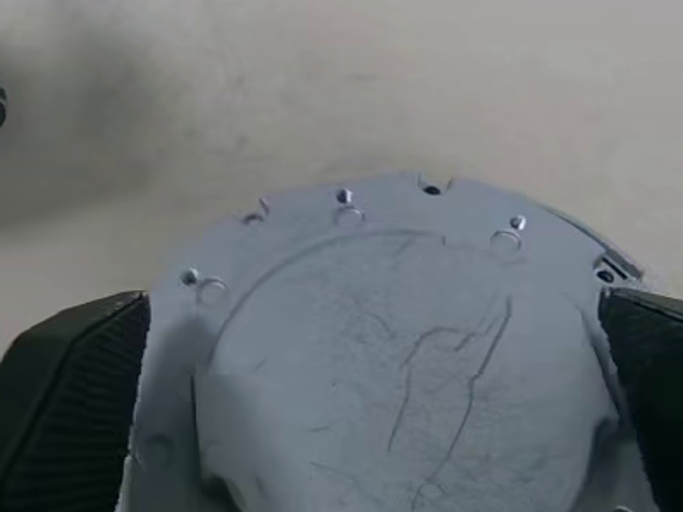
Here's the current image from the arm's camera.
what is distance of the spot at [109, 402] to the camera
0.083 m
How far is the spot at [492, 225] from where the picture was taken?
0.112 m
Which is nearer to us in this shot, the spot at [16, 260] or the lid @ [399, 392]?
the lid @ [399, 392]
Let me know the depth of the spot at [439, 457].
0.088 m
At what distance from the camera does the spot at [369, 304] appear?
0.101 m
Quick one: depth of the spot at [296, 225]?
0.112 m
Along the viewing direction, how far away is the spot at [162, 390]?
0.100 m
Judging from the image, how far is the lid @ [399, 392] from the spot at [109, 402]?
0.038 m
